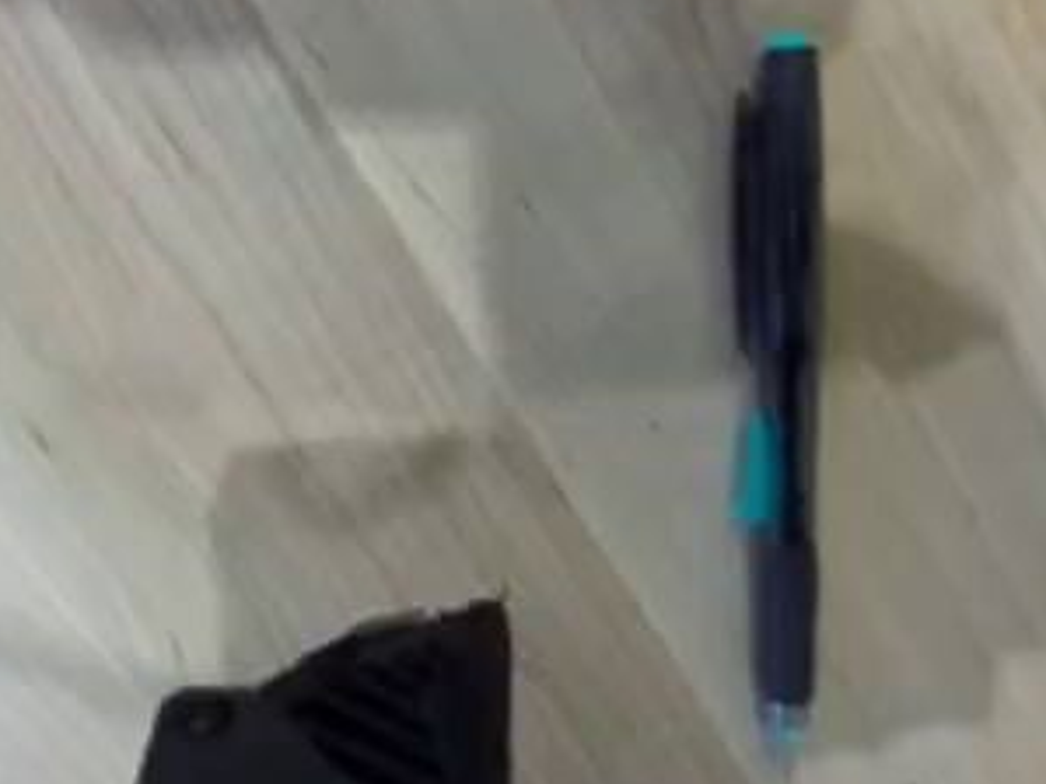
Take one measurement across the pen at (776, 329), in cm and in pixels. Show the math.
True span ≈ 14.3 cm
Endpoints: (776, 33), (776, 750)
Span in the image = 750 − 33 = 717 px
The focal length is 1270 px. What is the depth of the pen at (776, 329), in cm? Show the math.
Distance = focal length × true span / span in the image = 1270 × 14.3 / 717 = 25.3 cm
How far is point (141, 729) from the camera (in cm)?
25.6
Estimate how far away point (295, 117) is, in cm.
22.8
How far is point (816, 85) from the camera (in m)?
0.23
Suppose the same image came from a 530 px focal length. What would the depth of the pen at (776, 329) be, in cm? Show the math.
Distance = focal length × true span / span in the image = 530 × 14.3 / 717 = 10.6 cm
